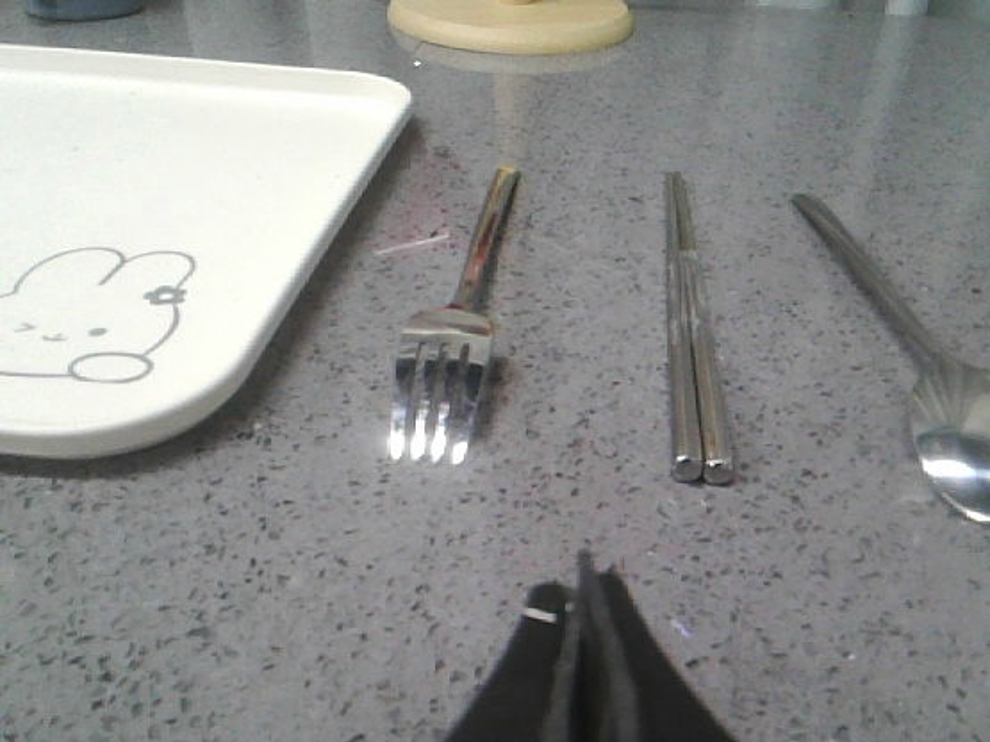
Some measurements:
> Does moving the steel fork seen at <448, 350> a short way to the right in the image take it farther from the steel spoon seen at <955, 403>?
no
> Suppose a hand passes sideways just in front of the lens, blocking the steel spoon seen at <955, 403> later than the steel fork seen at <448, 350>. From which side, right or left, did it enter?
left
